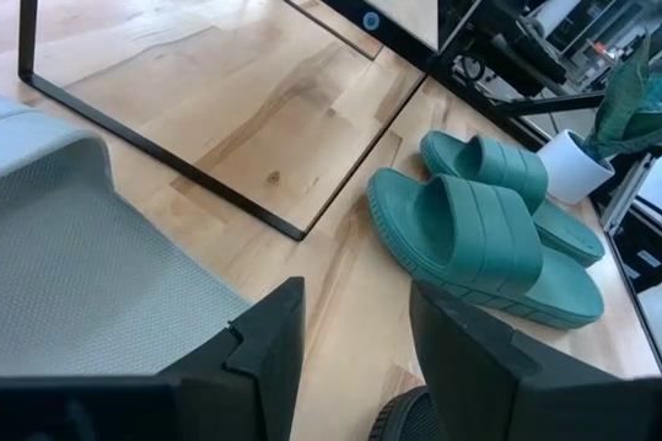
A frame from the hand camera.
Q: Would a rightward swipe starting at the grey slide at (69, 295), as seen by the camera, head toward the teal slide at (486, 161)?
A: yes
Q: From the camera's view, which side of the grey slide at (69, 295) should you push, left or right, to slide it toward the teal slide at (486, 161)?
A: left
Q: A robot reported the grey slide at (69, 295) as the more distant object compared with the teal slide at (486, 161). Was that report accurate?
A: no
